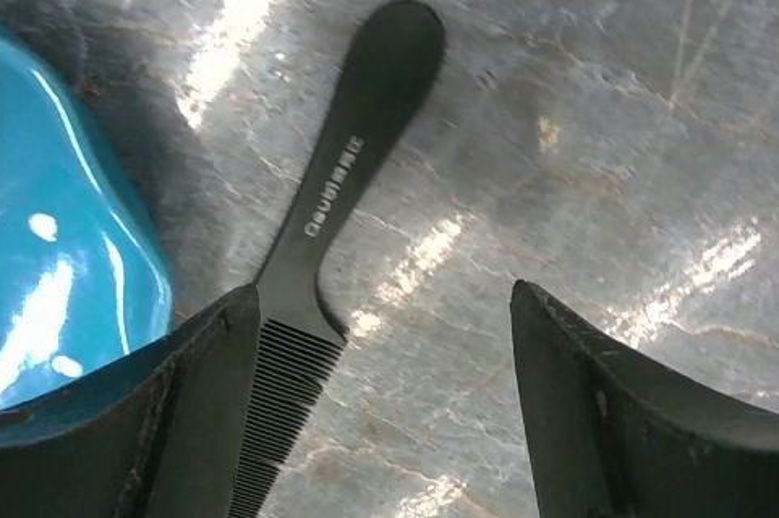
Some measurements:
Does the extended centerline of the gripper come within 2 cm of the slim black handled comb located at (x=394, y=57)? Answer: no
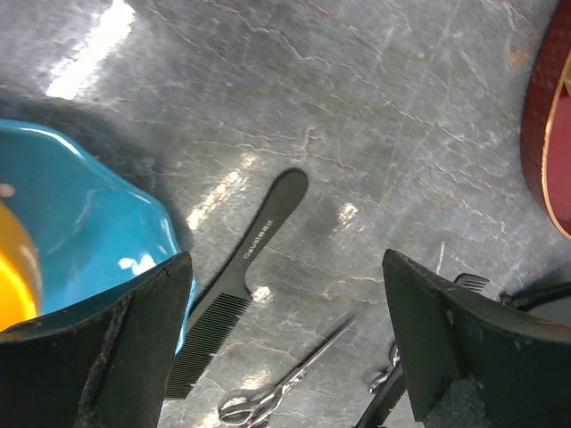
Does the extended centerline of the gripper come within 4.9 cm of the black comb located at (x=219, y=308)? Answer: no
